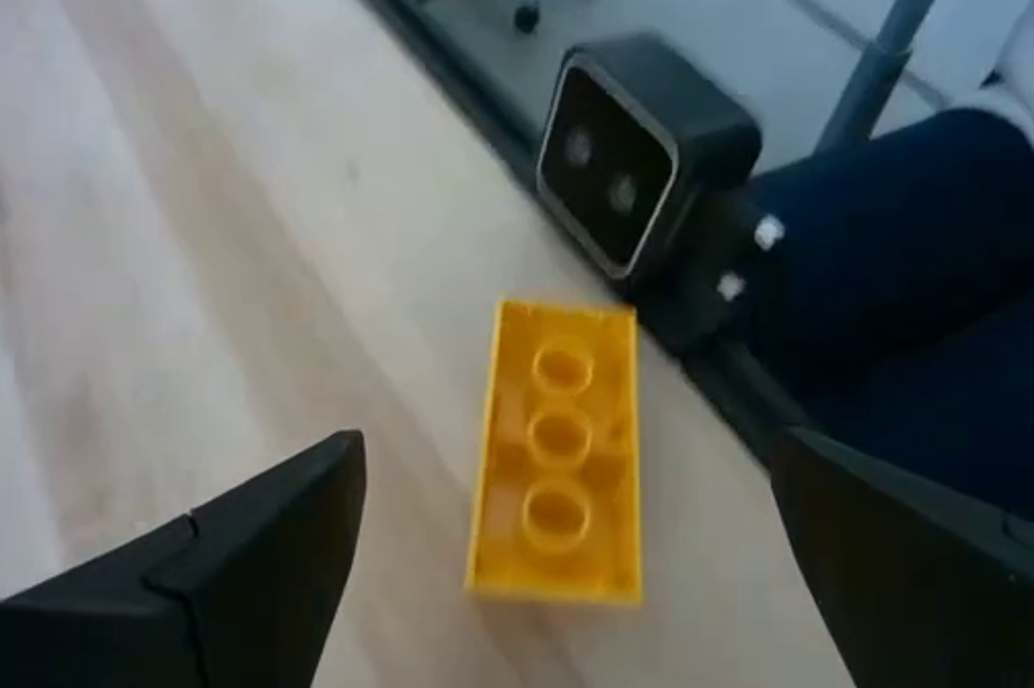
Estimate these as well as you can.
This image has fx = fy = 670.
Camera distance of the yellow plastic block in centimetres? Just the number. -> 12.6
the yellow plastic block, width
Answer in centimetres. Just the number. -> 3.1
